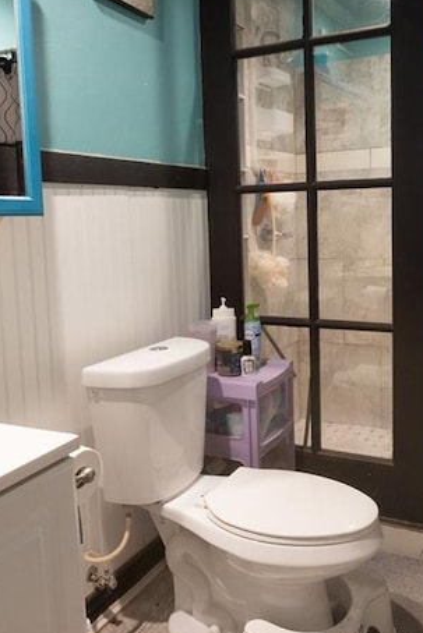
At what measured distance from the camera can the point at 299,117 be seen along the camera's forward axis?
198 cm

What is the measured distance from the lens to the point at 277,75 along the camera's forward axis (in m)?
2.00

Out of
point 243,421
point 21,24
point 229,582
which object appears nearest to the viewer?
point 21,24

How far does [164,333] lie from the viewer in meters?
1.98

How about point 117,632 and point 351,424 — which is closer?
point 117,632

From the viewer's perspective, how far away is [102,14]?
163cm

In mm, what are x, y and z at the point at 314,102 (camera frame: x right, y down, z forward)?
(360, -744, 1928)

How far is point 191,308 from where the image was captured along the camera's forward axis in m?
2.11

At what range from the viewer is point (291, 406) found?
6.73 feet

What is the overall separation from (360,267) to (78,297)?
943 millimetres

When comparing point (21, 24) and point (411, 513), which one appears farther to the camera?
point (411, 513)

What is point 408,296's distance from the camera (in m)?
1.85

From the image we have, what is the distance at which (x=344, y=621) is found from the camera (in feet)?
4.85

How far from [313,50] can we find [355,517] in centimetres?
148

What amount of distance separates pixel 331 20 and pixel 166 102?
0.63 metres

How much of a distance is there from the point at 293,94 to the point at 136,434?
49.9 inches

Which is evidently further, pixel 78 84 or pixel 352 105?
pixel 352 105

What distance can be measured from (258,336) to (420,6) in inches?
46.2

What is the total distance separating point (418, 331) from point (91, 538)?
1166mm

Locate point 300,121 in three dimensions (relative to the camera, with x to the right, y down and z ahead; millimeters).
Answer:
(319, -690, 1976)

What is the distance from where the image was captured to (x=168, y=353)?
64.8 inches

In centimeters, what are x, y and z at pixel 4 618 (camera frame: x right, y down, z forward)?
(-29, 42, 88)

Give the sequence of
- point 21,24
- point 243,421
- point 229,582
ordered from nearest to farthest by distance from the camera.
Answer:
point 21,24 → point 229,582 → point 243,421
